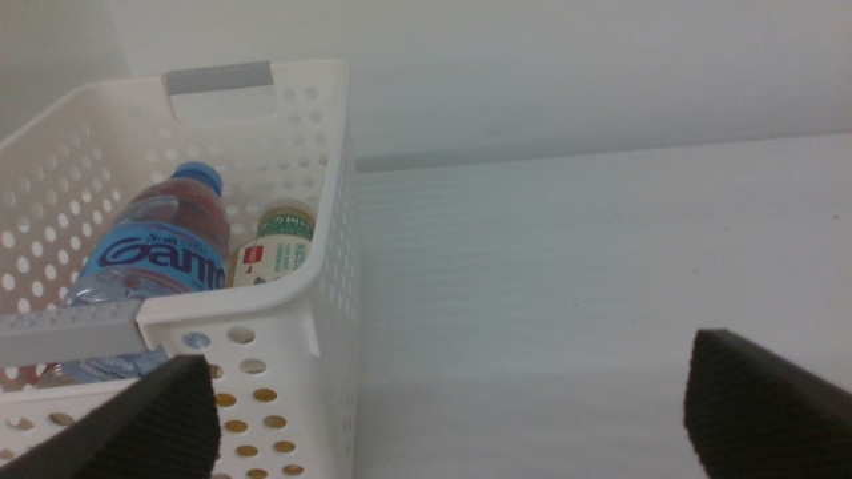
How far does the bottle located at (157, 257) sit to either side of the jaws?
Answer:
Estimate: 136 mm left.
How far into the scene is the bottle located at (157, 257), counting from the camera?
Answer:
That's 298 mm.
